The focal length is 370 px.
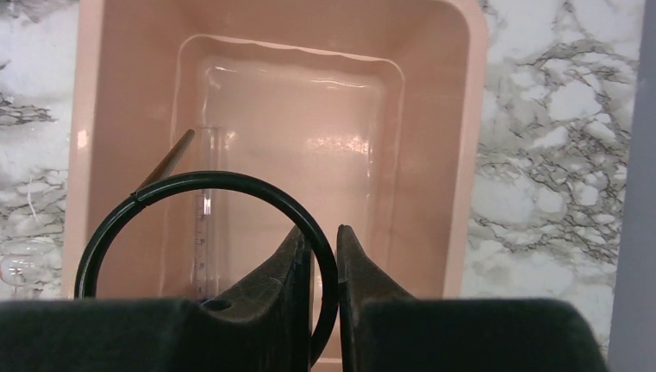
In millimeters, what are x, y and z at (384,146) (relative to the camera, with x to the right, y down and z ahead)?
(52, -36, 341)

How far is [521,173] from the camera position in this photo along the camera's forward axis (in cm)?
36.7

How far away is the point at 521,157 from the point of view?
36.6 cm

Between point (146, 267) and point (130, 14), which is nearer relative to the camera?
point (130, 14)

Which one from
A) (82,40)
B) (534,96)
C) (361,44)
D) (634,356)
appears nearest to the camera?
(82,40)

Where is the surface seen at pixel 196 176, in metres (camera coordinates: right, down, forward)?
(-0.040, -0.003, 0.116)

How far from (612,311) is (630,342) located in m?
0.037

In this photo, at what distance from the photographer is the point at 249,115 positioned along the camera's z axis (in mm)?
333

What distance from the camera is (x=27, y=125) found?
1.049ft

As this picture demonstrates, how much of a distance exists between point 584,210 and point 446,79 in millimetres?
255

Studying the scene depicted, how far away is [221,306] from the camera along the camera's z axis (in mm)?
72

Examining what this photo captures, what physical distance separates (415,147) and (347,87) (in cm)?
9.6

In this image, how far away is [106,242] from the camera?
0.115 metres

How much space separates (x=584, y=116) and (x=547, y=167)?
0.064 meters

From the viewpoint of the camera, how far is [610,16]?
1.200ft

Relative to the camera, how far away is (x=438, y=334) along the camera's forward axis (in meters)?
0.032

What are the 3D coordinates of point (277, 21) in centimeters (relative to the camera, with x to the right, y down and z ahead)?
(-3.4, -11.1, 25.1)

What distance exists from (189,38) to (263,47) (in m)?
0.055

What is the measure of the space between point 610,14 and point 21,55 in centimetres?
54.8

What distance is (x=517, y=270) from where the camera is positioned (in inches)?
14.68

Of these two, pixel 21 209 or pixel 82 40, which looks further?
pixel 21 209

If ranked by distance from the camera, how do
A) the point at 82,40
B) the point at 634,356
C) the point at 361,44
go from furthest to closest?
the point at 634,356, the point at 361,44, the point at 82,40

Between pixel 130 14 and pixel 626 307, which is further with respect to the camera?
pixel 626 307
